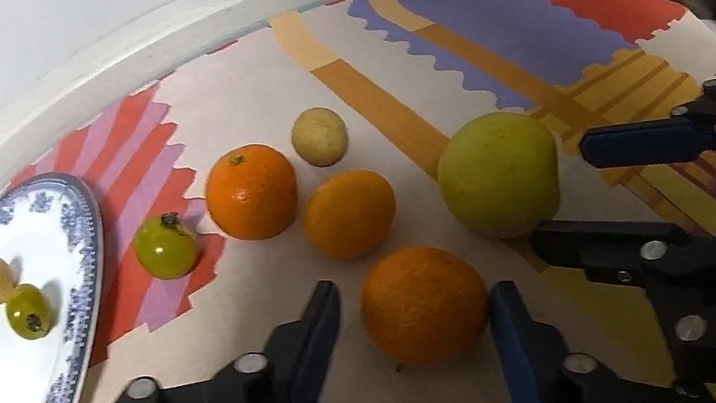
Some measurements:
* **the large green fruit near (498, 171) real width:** 4.4 cm
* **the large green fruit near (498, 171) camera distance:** 13.0 cm
